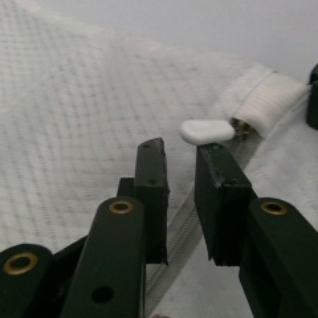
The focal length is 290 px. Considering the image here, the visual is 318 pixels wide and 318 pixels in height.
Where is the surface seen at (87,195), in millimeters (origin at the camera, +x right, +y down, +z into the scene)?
(-38, 19, 152)

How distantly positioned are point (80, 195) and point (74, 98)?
6.7 cm

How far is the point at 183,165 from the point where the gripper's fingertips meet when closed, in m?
0.057

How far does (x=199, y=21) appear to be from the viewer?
0.809ft

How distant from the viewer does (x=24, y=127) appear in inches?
6.58

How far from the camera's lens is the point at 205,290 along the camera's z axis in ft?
0.460

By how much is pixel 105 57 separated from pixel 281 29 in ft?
0.543

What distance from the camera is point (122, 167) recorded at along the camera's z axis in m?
0.163

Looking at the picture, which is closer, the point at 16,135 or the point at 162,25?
the point at 16,135

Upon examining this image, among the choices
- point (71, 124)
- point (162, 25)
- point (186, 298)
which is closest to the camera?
point (186, 298)

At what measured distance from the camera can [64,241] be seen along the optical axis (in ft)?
0.435

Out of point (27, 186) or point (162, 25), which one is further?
point (162, 25)

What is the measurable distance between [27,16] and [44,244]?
0.176 m

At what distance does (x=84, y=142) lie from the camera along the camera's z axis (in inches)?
6.63

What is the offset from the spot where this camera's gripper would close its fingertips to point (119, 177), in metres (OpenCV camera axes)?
(-0.029, 0.008, 0.049)

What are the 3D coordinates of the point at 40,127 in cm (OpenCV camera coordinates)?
(-7.1, -1.8, 16.9)

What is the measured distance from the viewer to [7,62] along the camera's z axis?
0.623 ft

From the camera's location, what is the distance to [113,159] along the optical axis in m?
0.165

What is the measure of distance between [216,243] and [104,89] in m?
0.144

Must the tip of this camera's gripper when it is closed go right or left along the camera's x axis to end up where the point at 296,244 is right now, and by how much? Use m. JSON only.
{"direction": "right", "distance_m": 0.020}

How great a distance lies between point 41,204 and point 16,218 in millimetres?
13

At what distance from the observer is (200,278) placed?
0.468ft

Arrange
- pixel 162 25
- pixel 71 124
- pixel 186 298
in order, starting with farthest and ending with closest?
pixel 162 25, pixel 71 124, pixel 186 298

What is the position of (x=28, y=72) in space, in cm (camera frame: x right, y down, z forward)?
(-8.7, -5.8, 18.8)

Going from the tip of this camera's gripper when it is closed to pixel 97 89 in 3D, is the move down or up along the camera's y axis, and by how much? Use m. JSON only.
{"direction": "up", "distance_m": 0.048}

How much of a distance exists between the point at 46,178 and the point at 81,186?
1.9 cm
